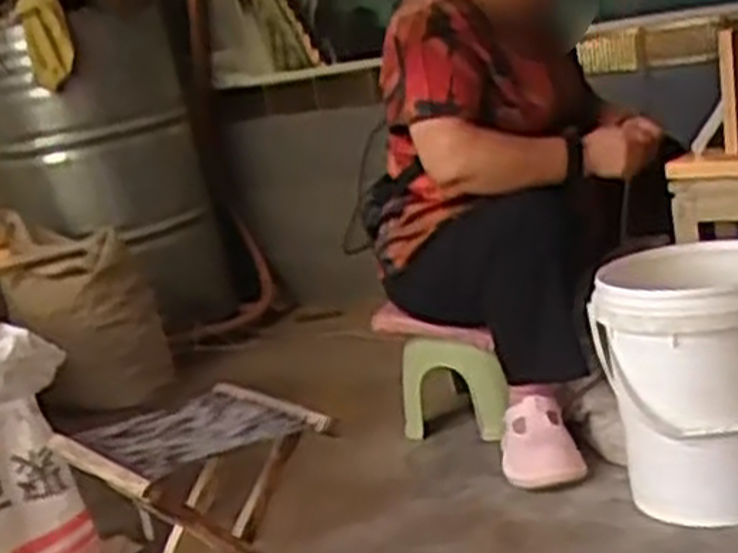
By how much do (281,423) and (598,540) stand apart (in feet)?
1.65

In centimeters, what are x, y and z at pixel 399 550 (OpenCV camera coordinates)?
(4.3, 39.4, 156.6)

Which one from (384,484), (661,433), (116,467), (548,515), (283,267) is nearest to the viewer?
(116,467)

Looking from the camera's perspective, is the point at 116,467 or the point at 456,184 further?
the point at 456,184

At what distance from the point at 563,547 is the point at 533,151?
0.56m

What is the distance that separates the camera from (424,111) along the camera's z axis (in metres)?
1.60

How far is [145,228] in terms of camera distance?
115.00 inches

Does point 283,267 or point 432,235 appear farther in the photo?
point 283,267

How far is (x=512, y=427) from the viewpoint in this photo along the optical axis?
178.1 centimetres

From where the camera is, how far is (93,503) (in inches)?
66.29

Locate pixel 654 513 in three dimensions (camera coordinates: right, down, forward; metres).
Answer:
(0.404, 0.336, 1.519)

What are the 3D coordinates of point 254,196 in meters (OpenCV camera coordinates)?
(-0.297, -0.206, 2.950)

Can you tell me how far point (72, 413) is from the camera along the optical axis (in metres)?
2.55

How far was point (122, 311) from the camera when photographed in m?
2.46

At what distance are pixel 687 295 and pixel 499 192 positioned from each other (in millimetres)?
385

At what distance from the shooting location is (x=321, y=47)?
2791 millimetres

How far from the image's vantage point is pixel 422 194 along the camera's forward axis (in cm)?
174.5

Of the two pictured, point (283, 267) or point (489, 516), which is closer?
point (489, 516)

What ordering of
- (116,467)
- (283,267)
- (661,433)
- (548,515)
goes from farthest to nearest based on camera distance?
(283,267), (548,515), (661,433), (116,467)

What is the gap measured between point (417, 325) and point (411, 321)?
0.02m

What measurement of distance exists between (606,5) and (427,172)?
72.6cm

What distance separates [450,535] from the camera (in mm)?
1615

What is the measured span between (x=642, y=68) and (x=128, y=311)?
122.0 cm
